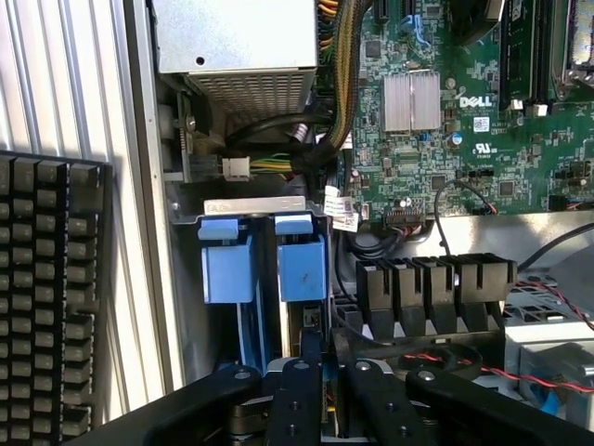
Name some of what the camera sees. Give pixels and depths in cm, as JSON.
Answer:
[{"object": "disk", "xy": [303, 270], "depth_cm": 16.7}]

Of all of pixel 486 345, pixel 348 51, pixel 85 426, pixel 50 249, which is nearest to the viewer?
pixel 348 51

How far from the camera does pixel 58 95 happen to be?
11.96 inches

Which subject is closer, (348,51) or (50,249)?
(348,51)

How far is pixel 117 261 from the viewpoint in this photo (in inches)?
12.82

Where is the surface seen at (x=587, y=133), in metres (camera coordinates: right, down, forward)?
(0.244, -0.078, 0.302)

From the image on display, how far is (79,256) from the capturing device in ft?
0.935

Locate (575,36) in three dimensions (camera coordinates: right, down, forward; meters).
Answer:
(0.222, -0.151, 0.288)

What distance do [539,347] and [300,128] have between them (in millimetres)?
229

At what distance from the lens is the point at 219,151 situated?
0.213 metres

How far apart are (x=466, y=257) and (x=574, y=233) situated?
98 mm

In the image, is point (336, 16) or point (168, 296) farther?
point (336, 16)

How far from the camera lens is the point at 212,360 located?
21.3 centimetres

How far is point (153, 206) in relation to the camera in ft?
0.483

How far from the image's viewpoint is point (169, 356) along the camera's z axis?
155mm

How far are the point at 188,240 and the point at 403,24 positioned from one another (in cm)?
23.7

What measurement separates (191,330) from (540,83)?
310mm

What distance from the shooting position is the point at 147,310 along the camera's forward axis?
335 millimetres
